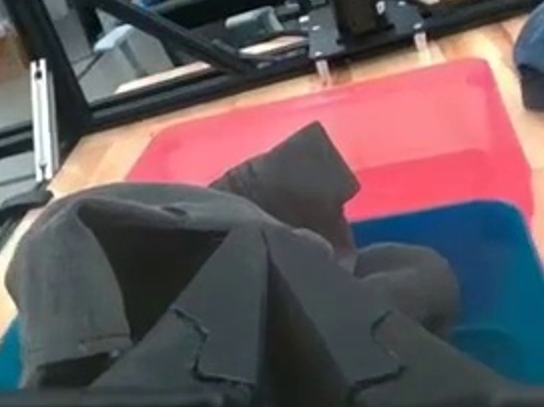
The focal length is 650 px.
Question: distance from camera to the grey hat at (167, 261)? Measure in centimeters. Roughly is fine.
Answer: 12 cm

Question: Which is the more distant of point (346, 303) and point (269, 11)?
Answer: point (269, 11)

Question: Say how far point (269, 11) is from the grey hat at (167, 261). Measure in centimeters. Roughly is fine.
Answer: 101 cm

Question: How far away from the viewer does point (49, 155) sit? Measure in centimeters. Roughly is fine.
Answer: 71 cm

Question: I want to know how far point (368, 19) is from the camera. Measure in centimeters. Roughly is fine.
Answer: 72 cm

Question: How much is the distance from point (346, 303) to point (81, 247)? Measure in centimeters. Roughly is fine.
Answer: 6 cm

